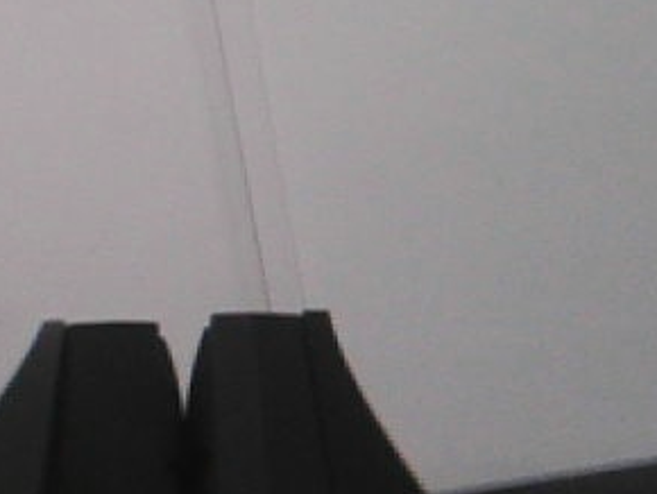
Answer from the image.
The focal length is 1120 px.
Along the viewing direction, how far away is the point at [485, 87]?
33.1 inches
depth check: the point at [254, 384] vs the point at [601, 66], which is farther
the point at [601, 66]
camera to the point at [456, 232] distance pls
34.0 inches
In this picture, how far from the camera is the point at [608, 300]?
35.1 inches
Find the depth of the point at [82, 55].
31.3 inches
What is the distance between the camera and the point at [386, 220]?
33.6 inches
